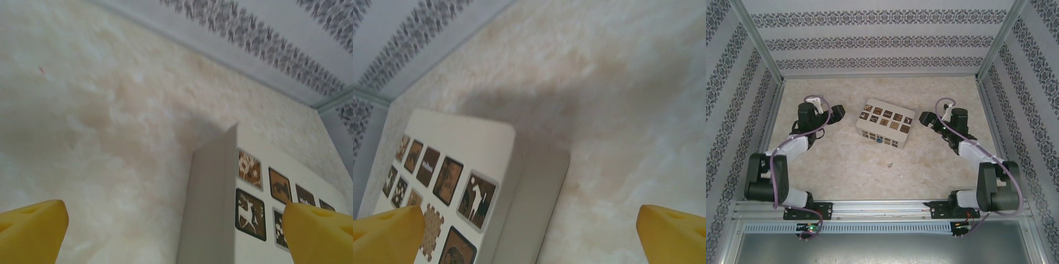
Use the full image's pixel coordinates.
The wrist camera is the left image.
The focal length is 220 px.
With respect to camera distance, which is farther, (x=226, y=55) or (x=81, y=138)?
(x=226, y=55)

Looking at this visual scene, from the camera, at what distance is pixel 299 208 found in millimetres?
83

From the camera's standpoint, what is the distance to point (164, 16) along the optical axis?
413 mm

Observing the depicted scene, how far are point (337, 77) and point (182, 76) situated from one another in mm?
575

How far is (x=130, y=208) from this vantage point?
0.227 m

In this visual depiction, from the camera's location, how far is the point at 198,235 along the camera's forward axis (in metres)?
0.216

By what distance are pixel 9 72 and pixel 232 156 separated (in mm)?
246

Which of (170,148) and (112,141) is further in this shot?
(170,148)

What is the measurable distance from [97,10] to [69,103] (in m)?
0.186

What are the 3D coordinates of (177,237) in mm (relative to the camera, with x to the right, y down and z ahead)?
(5, 115, 240)

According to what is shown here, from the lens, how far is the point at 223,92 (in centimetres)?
44.0

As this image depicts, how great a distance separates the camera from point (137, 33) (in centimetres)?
36.7

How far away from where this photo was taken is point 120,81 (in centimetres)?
29.7

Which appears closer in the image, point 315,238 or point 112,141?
point 315,238

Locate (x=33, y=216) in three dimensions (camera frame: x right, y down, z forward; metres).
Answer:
(-0.048, 0.029, 0.075)

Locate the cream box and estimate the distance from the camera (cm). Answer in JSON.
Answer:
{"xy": [212, 209], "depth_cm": 21.7}

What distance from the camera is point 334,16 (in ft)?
1.533

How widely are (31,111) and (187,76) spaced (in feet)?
0.851
